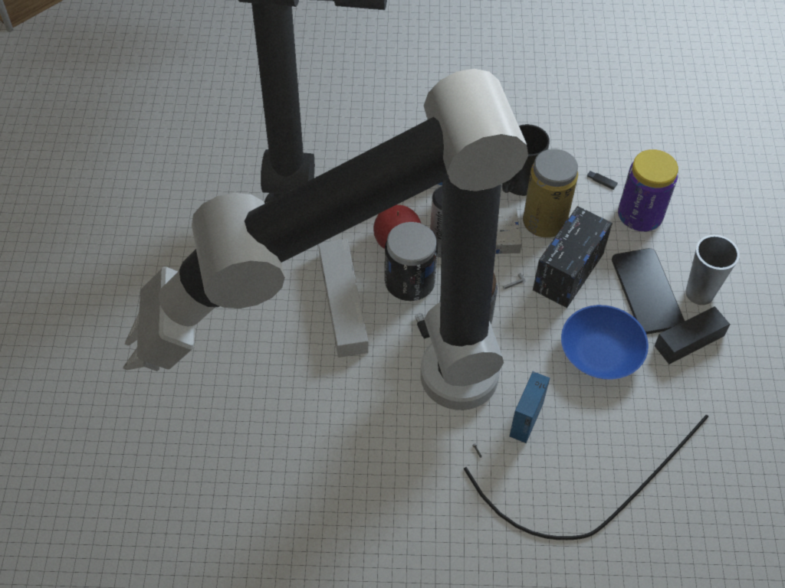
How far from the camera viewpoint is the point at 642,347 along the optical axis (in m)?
1.72

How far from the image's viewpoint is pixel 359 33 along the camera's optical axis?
7.017 ft

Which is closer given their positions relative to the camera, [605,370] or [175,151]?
[605,370]

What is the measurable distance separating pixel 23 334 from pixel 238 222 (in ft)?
2.15

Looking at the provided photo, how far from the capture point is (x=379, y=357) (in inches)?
68.39

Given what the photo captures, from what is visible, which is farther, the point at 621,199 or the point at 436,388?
the point at 621,199

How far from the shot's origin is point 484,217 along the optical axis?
4.355ft

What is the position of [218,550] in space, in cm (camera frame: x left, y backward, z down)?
(24.4, -156.0, 36.0)

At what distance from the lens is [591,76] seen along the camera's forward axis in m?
2.08

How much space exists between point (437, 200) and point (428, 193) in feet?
0.59

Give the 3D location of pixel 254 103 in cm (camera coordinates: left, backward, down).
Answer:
(25.2, -203.3, -34.9)

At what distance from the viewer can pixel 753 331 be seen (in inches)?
69.74

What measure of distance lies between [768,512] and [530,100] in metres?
0.85

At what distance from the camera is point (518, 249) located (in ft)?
6.05

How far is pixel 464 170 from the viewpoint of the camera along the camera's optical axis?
121.7 centimetres

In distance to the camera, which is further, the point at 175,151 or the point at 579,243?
the point at 175,151

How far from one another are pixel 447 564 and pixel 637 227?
672 mm
